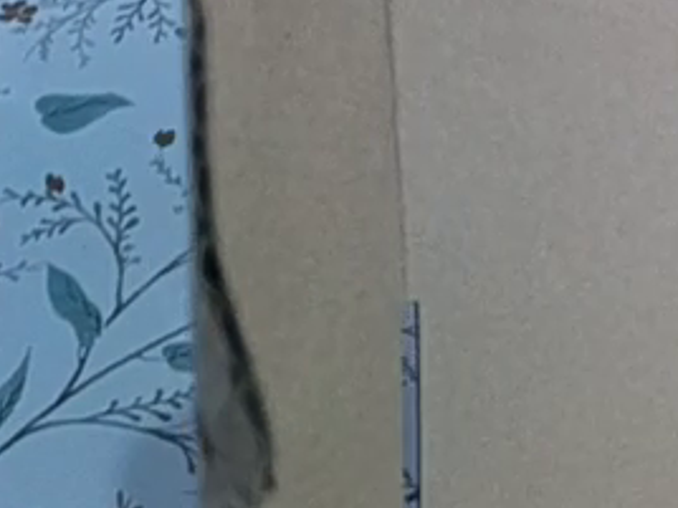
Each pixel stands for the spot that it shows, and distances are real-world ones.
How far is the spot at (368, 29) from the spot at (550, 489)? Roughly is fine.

The distance separating the spot at (368, 29) and the spot at (550, 489) is roughly 10 centimetres.

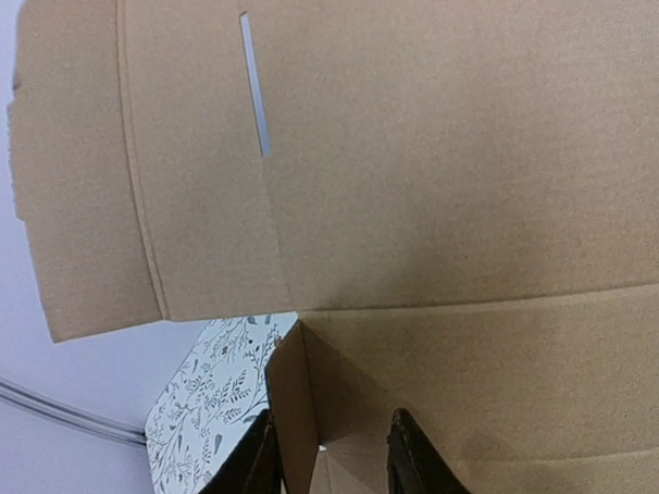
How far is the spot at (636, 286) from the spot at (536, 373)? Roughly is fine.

The distance separating the spot at (636, 286) and the spot at (536, 373) is roughly 4 centimetres.

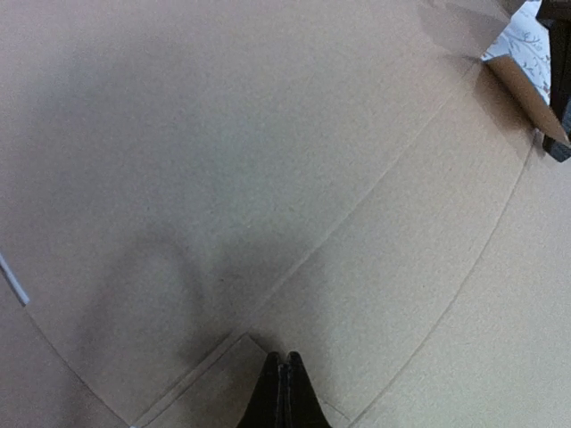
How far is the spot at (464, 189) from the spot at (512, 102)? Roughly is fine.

The distance separating the spot at (464, 189) and the spot at (512, 102) is roughly 8 centimetres.

